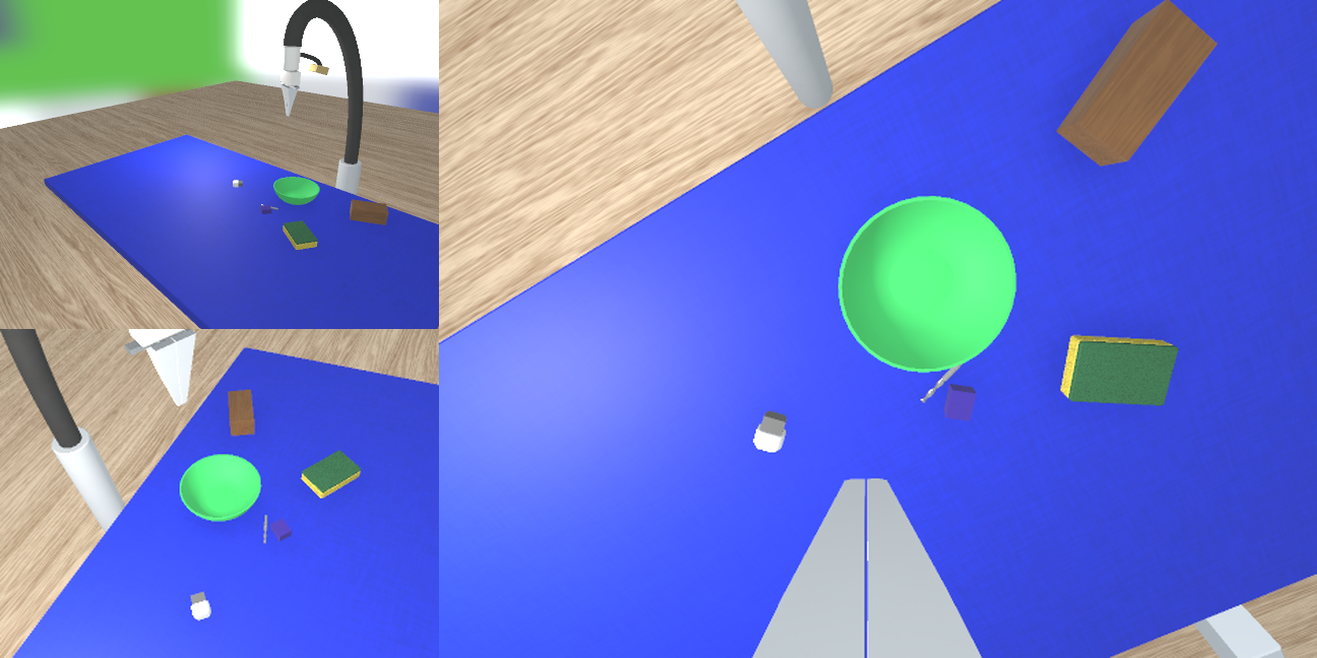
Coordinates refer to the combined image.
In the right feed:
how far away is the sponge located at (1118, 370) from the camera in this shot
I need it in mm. About 424 millimetres.
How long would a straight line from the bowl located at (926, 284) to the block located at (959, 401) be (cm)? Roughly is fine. About 13 centimetres.
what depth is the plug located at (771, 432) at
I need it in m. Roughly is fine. About 0.44 metres.
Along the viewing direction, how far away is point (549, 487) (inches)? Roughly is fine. About 19 inches.
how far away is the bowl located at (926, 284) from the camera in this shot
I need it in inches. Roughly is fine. About 16 inches.
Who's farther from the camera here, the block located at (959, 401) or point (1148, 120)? The block located at (959, 401).
